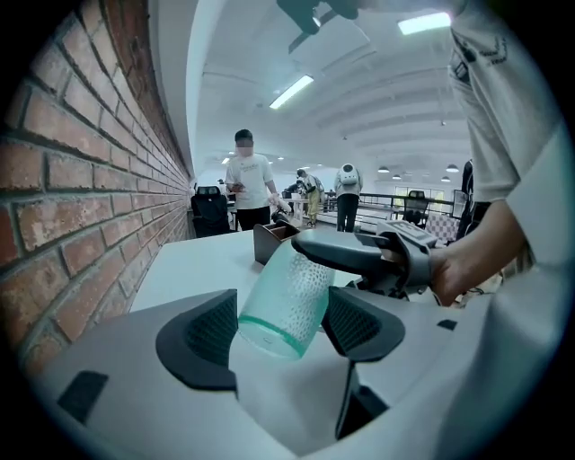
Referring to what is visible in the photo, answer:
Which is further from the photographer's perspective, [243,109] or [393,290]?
[243,109]

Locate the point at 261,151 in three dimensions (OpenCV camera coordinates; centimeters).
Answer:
(-62.3, -202.0, 328.4)

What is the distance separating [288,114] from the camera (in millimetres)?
2918

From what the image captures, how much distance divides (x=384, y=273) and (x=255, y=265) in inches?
13.67

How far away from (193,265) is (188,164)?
1845mm

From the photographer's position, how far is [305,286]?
0.327 feet

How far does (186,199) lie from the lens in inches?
67.64

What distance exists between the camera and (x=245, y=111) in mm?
2451

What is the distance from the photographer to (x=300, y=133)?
3480 mm

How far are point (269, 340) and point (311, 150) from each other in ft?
15.27

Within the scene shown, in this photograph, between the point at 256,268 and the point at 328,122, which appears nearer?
the point at 256,268

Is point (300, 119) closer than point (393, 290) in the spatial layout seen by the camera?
No

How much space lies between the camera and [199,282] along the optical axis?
0.965 feet

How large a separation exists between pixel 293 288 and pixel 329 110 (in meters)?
4.12

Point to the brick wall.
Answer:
(63, 181)

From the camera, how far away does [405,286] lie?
0.293 feet

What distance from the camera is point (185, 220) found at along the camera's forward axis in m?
1.42

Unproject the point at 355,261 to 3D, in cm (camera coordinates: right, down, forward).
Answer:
(5.7, 2.8, 10.1)
